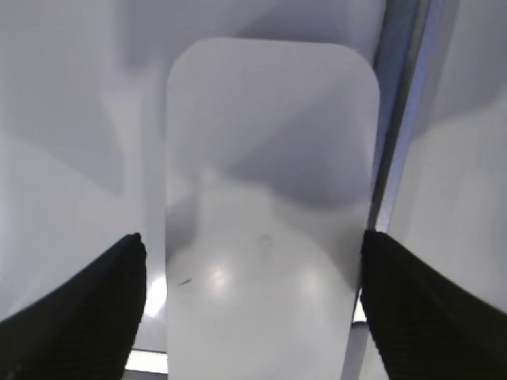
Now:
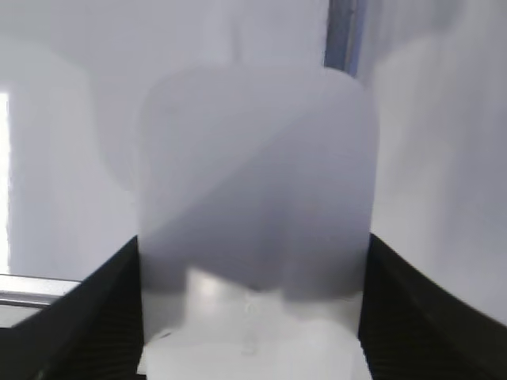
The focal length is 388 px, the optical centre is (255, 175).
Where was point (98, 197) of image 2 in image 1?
[38, 222]
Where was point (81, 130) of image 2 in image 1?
[8, 127]
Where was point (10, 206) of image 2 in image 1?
out of view
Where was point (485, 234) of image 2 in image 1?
out of view
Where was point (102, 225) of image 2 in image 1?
[45, 258]
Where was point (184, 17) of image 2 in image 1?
out of view
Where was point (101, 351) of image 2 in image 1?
on the gripper
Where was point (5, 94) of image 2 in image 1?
out of view
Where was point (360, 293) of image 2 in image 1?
moved
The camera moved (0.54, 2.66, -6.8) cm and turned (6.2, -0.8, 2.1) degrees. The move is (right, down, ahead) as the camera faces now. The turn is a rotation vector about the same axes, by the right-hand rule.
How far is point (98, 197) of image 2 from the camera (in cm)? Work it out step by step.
Same point in image 1: (38, 222)
Lens distortion: small
Corrected for the turn = (38, 222) rotated by (-6.2, 0.8, -2.1) degrees = (43, 273)
Disparity in y = 273 − 197 = 76 px
Pixels from centre = 273 − 175 = 98 px
Depth = (focal length × move down − pixels from centre × move ahead) ÷ disparity = (388 × 2.66 − 98 × (-6.8)) ÷ 76 = (1032.08 − (-666.4)) ÷ 76 = 1698.48 ÷ 76 = 22.3 cm
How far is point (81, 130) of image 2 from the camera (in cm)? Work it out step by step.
Same point in image 1: (8, 127)
Lens distortion: small
Corrected for the turn = (8, 127) rotated by (-6.2, 0.8, -2.1) degrees = (16, 178)
Disparity in x = 16 − 81 = -65 px
Pixels from centre = 16 − 255 = -239 px
Depth = (focal length × move right − pixels from centre × move ahead) ÷ disparity = (388 × 0.54 − (-239) × (-6.8)) ÷ (-65) = (209.52 − 1625.2) ÷ (-65) = -1415.68 ÷ (-65) = 21.8 cm
